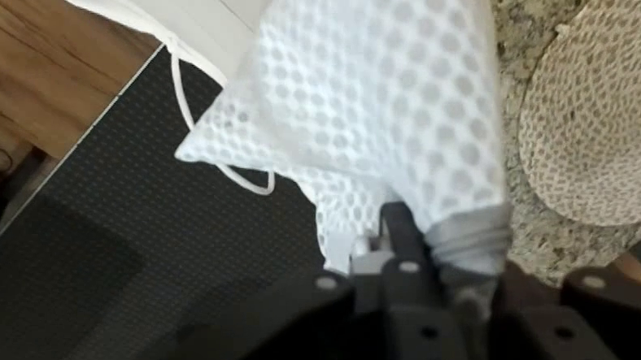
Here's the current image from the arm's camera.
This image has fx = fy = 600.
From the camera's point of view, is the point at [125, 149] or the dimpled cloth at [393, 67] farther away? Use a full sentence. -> Of the dimpled cloth at [393, 67] and the point at [125, 149], the camera is farther from the point at [125, 149].
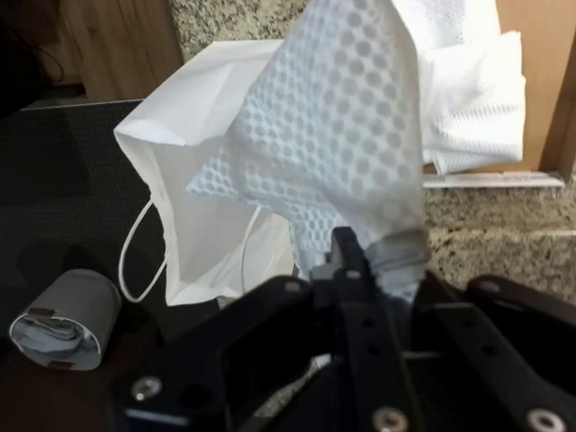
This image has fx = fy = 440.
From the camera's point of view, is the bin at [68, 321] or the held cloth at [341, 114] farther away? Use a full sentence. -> Of the held cloth at [341, 114] and the bin at [68, 321], the camera is farther from the bin.
